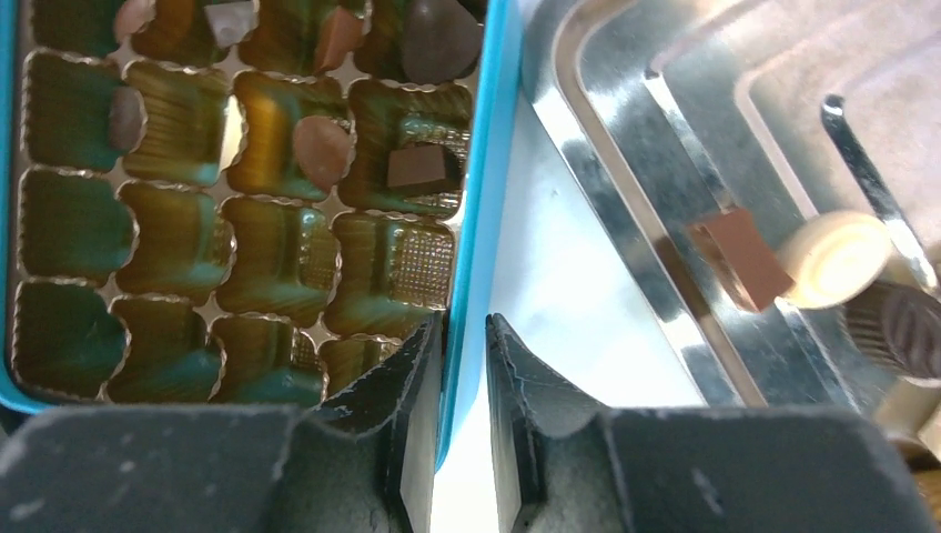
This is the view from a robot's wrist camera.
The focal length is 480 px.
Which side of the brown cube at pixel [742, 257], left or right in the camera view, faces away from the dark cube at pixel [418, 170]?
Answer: right
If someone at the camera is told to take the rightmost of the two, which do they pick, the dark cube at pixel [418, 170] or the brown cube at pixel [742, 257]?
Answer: the brown cube
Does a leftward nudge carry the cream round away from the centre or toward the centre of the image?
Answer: toward the centre
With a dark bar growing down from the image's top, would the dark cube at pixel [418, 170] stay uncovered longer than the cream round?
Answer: no
